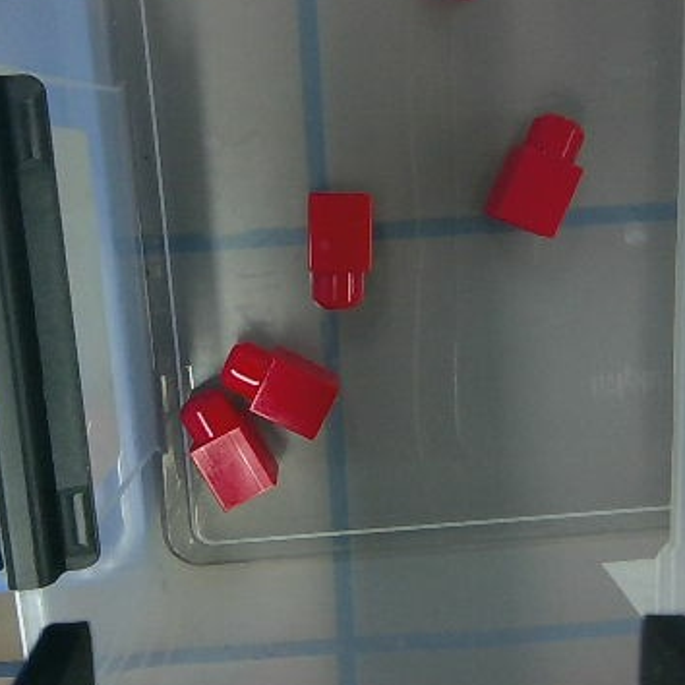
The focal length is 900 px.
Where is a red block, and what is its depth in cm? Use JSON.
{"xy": [293, 393], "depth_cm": 44.0}
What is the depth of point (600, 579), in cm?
49.9
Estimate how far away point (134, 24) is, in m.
0.444
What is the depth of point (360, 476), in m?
0.486
